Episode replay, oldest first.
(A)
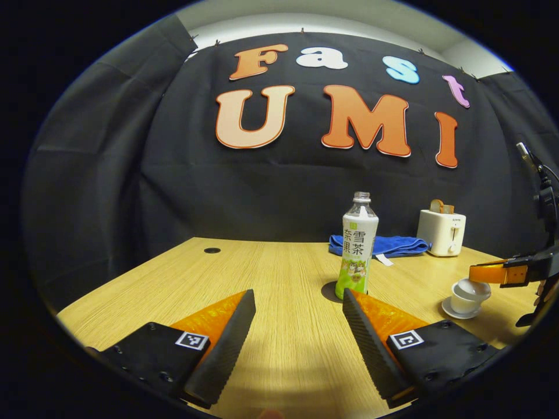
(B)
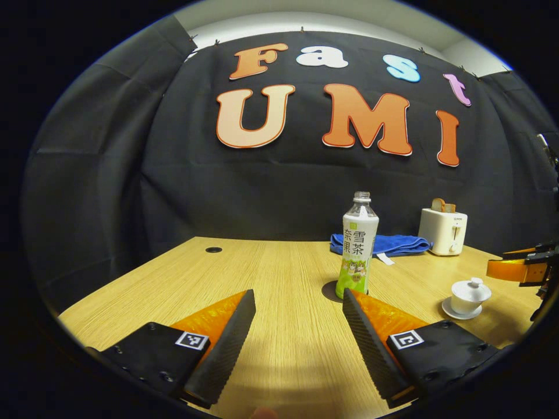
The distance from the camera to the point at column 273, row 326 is 24 cm.
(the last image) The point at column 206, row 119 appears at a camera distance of 65 cm.
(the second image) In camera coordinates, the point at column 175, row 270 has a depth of 41 cm.
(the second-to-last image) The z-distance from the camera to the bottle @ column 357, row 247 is 28 cm.
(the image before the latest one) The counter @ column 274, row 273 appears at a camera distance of 45 cm.
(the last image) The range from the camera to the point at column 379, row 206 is 65 cm.
